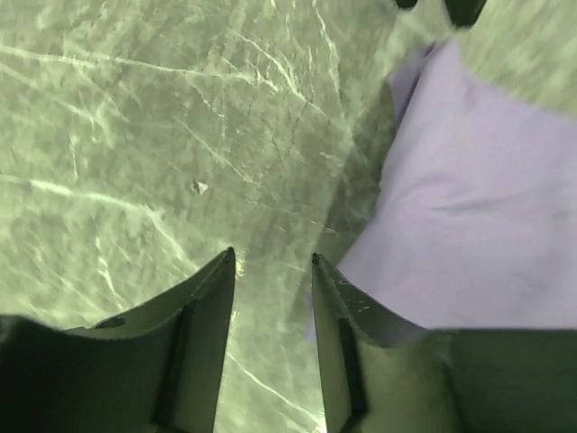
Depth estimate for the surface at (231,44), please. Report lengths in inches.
10.8
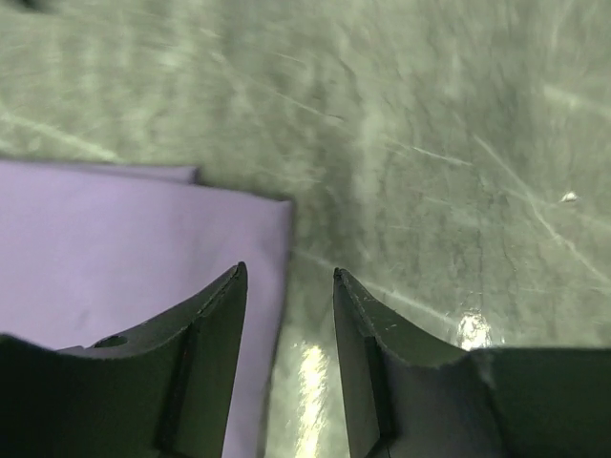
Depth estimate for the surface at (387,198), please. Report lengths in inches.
7.8
